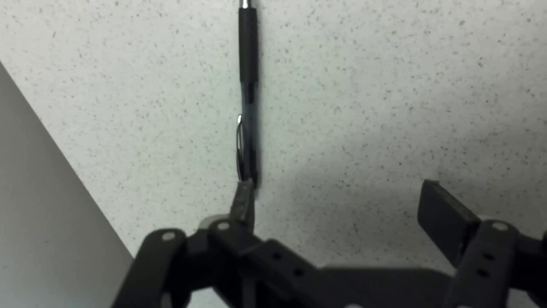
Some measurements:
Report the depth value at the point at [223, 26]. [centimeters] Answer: Close to 19.3 cm.
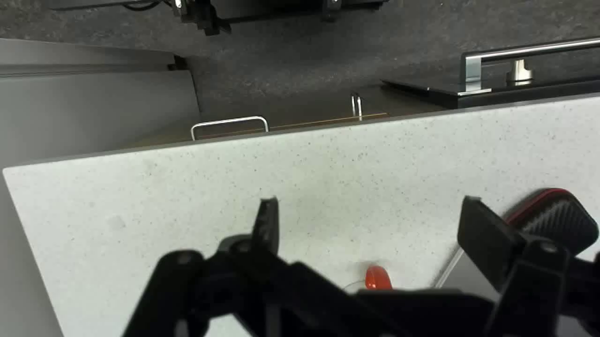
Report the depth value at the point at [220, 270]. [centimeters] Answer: Close to 11.2 cm.
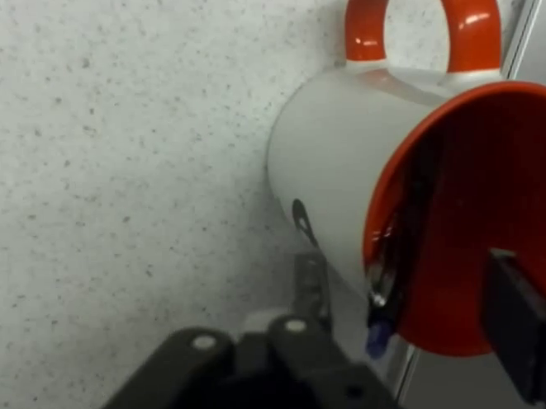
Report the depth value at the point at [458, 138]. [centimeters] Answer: Close to 22.5 cm.
